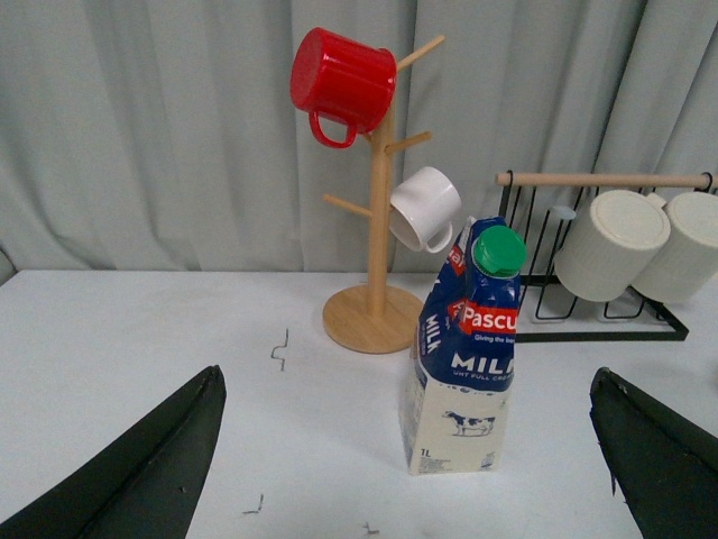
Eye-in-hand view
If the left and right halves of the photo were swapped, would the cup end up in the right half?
No.
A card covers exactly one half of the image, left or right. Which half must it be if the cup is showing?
Left.
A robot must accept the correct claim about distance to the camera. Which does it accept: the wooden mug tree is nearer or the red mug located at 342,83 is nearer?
The red mug is nearer.
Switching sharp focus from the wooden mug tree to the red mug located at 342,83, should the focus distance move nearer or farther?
Nearer.
